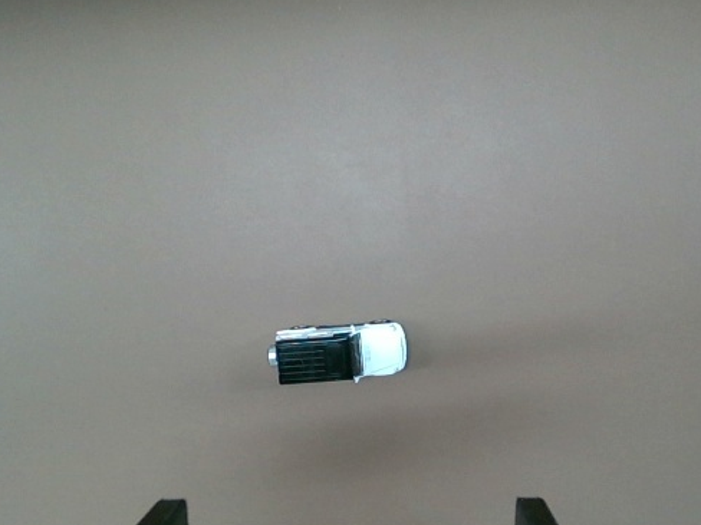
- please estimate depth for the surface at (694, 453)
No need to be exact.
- Looks like 54 cm.
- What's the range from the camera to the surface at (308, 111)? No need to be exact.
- Looks like 56 cm.
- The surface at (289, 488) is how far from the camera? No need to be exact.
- It's roughly 58 cm from the lens.
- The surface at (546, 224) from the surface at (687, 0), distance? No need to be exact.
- Looks like 25 cm.
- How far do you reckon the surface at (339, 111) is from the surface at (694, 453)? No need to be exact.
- 51 cm
